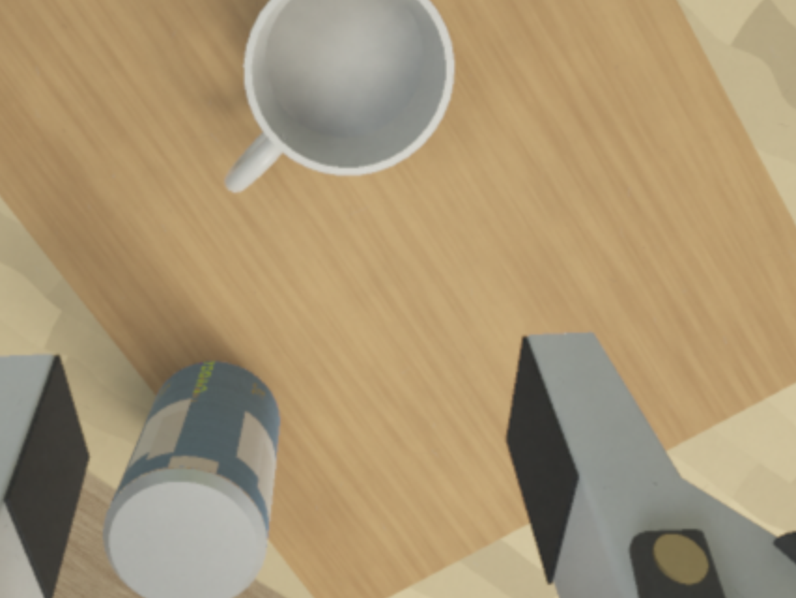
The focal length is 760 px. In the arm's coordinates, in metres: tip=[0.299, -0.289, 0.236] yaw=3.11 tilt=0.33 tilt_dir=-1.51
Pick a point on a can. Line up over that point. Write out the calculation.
Can: pixel (197, 488)
Going straight down, the gripper lands at: (317, 106)
Gap right in the image ≈ -0.056 m
Gap up in the image ≈ -0.150 m
Image right, in the arm's axes = (cos(yaw), sin(yaw)) = (cos(3.11), sin(3.11)) = (-1.000, 0.032)
Image up, in the arm's axes = (-sin(yaw), cos(yaw)) = (-0.032, -1.000)
Move = gap right × image right + gap up × image up = -0.056 × (-1.000, 0.032) + (-0.150) × (-0.032, -1.000) = (0.061, 0.148) m
New position = tip + move = (0.299, -0.289) + (0.061, 0.148) = (0.360, -0.141) m
Length of the move = √(0.061² + 0.148²) = 0.160 m
Lined up to begin with (within 0.02 m)? 0.160 ≥ 0.02, so no
